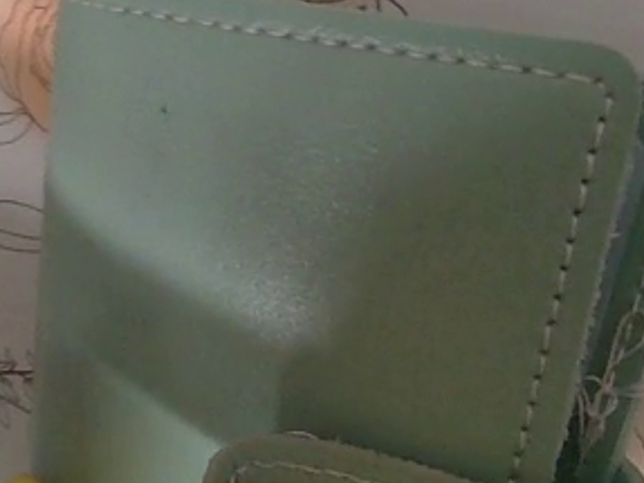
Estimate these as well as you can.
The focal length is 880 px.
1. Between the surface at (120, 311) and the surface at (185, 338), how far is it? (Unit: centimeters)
1.1 cm
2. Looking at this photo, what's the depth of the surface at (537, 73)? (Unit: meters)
0.084 m
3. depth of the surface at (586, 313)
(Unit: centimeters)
8.6 cm
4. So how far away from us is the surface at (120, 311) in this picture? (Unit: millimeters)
109 mm
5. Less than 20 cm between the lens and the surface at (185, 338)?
Yes
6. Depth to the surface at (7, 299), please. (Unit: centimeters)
14.2 cm
